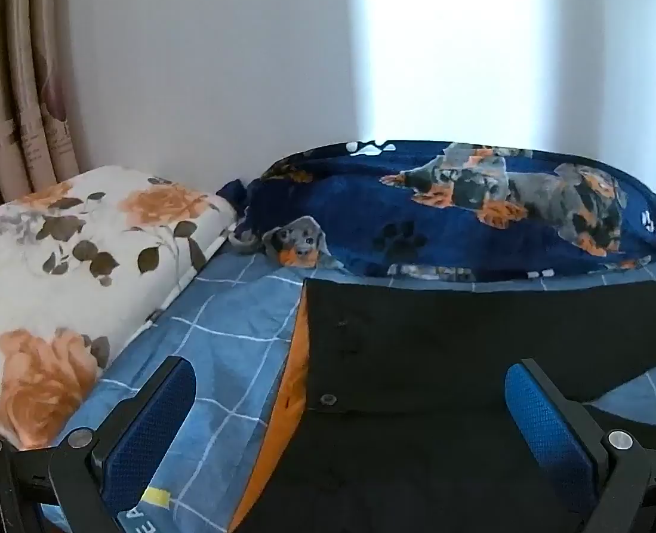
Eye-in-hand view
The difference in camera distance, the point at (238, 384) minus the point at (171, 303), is -0.151m.
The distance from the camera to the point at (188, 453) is 0.305m.
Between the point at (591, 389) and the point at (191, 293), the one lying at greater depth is the point at (191, 293).
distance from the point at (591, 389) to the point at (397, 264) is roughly 0.330m
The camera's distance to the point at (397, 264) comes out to 0.547m.
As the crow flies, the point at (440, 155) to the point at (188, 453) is 0.585m.
